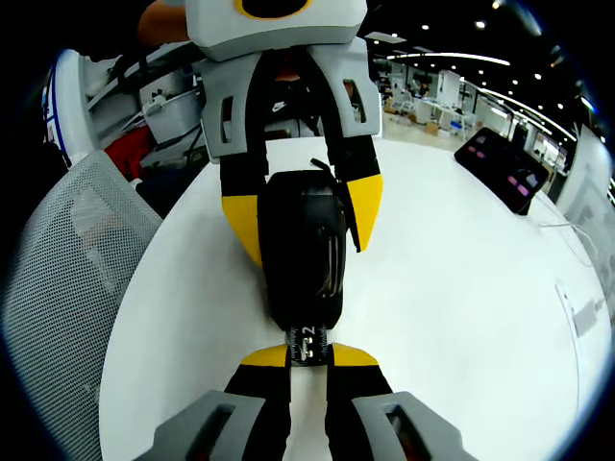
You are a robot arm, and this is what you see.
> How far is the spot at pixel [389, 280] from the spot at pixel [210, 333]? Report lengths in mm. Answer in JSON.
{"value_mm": 150}
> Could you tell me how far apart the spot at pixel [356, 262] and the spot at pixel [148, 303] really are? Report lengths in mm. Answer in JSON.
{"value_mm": 201}
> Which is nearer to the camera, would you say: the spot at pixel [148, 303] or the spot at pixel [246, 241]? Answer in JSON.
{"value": "spot at pixel [246, 241]"}
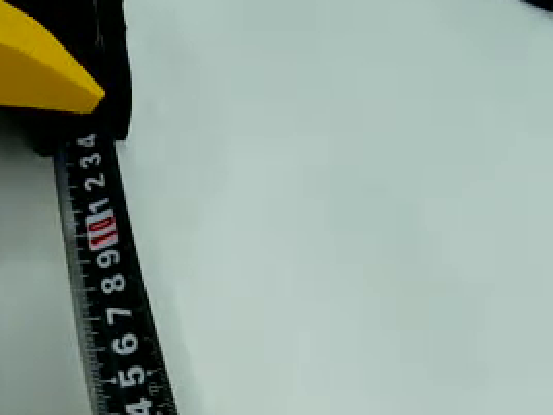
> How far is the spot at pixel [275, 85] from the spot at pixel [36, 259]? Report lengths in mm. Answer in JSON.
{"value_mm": 126}
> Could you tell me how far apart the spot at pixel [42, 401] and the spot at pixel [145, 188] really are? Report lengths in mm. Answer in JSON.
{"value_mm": 84}
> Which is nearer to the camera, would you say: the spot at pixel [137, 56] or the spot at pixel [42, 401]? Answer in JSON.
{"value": "spot at pixel [42, 401]"}
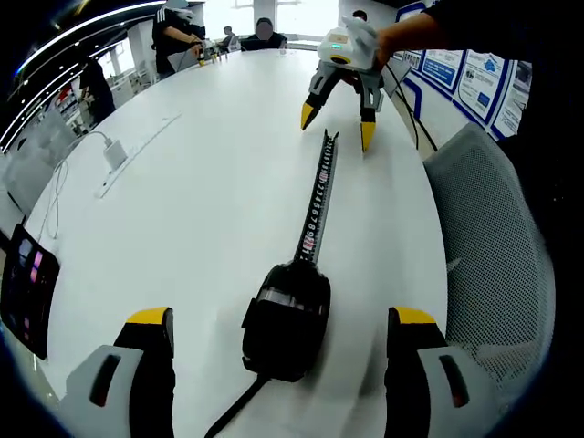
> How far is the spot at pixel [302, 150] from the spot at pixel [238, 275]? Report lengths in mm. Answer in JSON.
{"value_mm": 220}
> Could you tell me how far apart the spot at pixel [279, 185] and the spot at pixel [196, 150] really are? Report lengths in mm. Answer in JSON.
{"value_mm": 176}
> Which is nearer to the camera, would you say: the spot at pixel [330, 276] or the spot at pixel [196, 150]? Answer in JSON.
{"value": "spot at pixel [330, 276]"}
